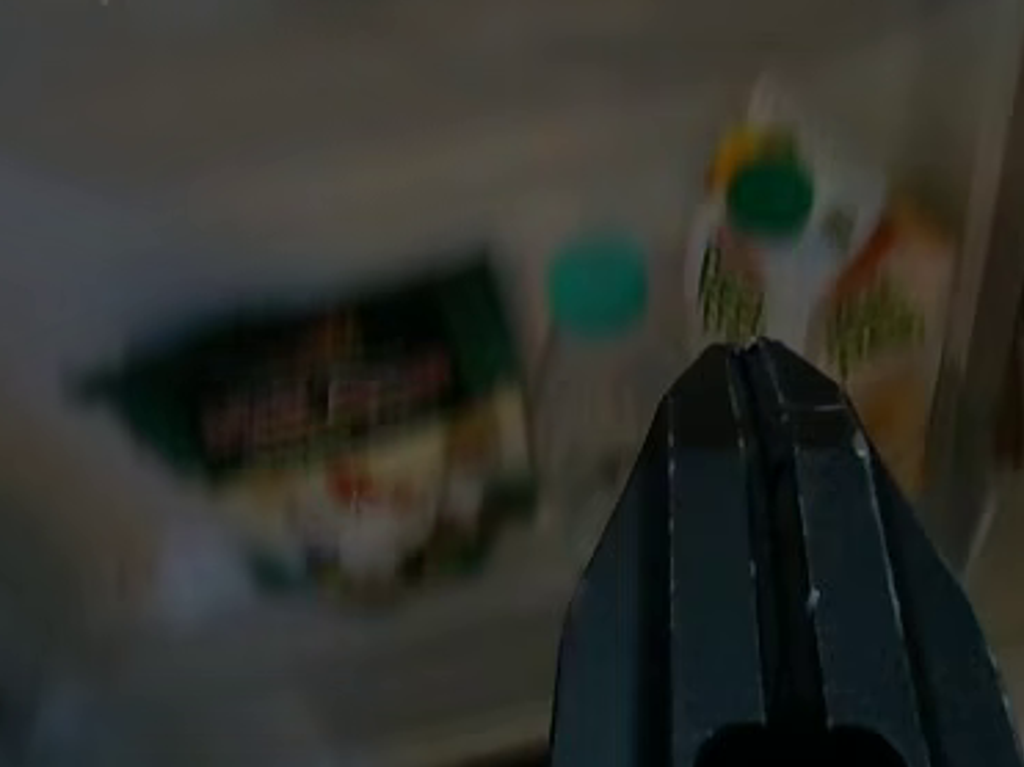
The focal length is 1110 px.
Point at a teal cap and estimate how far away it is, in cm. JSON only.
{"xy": [594, 274], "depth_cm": 32.2}
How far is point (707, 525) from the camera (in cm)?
7.7
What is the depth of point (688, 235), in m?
0.38
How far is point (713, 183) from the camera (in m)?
0.36
